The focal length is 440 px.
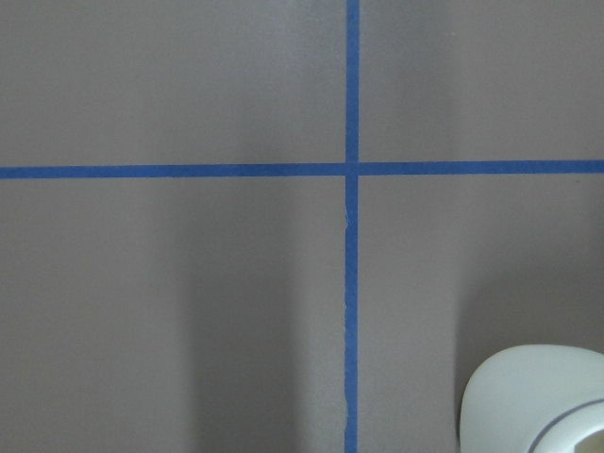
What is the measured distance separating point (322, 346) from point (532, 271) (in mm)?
174

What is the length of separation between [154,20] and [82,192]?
0.15m

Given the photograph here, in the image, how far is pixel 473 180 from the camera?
339 mm

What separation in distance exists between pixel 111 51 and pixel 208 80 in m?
0.09

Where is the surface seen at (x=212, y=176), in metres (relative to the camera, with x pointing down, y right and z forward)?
(-0.039, -0.074, 0.355)

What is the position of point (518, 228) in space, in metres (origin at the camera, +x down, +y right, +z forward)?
(0.003, 0.166, 0.337)

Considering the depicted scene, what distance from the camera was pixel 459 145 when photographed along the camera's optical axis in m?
0.34

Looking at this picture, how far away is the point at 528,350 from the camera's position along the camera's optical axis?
0.32m

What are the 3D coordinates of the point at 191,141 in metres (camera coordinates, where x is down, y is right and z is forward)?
(-0.069, -0.091, 0.356)

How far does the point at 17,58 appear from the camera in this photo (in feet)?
1.21

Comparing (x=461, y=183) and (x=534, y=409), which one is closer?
(x=534, y=409)

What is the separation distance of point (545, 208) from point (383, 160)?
0.13 metres

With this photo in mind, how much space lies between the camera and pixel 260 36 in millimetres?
351

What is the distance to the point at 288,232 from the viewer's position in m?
0.35

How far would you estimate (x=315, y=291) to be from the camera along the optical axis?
350 millimetres

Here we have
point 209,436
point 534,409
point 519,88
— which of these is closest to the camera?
point 534,409

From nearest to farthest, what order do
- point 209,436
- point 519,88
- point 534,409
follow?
1. point 534,409
2. point 519,88
3. point 209,436

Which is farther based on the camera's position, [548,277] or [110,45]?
[110,45]

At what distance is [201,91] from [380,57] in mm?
146

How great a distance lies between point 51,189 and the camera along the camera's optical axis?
0.37 metres

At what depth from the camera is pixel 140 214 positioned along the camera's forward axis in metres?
0.36

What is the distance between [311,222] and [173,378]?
0.17 metres
